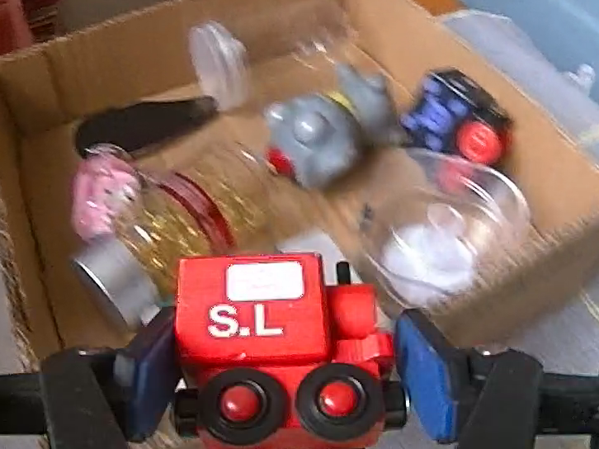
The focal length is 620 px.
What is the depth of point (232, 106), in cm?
36.3
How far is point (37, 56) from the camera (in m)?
0.329
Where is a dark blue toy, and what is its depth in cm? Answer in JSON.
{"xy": [454, 117], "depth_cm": 29.6}
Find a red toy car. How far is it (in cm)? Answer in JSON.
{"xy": [284, 360], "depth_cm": 13.3}
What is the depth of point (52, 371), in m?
0.094
